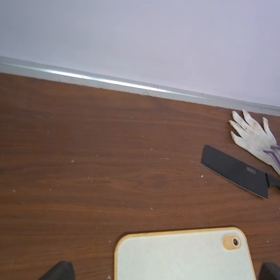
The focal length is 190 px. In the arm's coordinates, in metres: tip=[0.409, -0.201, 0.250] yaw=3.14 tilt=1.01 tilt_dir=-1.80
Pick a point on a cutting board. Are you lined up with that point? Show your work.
Cutting board: pixel (182, 274)
Going straight down, the gripper lands at: (115, 266)
Error right in the image ~ 0.108 m
Error up in the image ~ -0.011 m
Image right, in the arm's axes = (cos(yaw), sin(yaw)) = (cos(3.14), sin(3.14)) = (-1.000, 0.002)
Image up, in the arm's axes = (-sin(yaw), cos(yaw)) = (-0.002, -1.000)
Move = error right * image right + error up * image up = 0.108 * (-1.000, 0.002) + (-0.011) * (-0.002, -1.000) = (-0.108, 0.011) m
Goal = tip + move = (0.409, -0.201) + (-0.108, 0.011) = (0.301, -0.190) m
Length of the move = sqrt((-0.108)**2 + 0.011**2) = 0.109 m
Lined up (within 0.02 m)? 0.109 >= 0.02, so no
